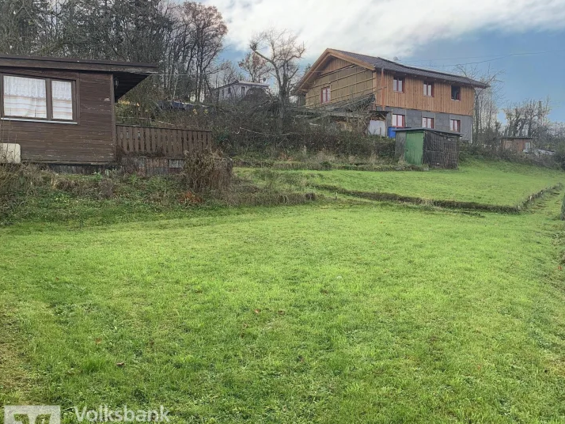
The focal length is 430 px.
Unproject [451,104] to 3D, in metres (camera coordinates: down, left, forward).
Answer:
(-10.03, -15.70, 39.71)

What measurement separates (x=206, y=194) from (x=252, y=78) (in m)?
35.3

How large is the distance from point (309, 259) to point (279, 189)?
7.94 meters

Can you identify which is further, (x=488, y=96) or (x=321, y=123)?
(x=488, y=96)

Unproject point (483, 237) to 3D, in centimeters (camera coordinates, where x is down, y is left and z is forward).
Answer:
(63, -493, 1041)

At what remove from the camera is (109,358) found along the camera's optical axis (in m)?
3.97

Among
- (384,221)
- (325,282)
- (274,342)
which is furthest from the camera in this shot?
(384,221)

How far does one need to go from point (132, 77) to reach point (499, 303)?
13.7 m

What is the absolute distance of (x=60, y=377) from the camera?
364 cm

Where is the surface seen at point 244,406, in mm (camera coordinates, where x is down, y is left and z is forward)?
(1561, 307, 3412)

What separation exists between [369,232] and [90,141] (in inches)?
379

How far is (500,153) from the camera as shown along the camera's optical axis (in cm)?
3714

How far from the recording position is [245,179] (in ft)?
51.7

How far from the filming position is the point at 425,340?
14.9 feet

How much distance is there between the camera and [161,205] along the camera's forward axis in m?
12.5

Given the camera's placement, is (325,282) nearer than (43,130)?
Yes

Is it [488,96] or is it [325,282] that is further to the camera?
[488,96]

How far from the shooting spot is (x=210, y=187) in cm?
1376

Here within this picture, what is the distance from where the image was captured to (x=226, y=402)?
3.45 metres

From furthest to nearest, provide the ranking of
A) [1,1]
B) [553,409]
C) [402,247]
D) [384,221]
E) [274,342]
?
1. [1,1]
2. [384,221]
3. [402,247]
4. [274,342]
5. [553,409]

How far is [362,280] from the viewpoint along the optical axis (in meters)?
6.45

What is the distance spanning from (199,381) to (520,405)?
8.79ft

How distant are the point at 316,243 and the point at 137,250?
3580mm
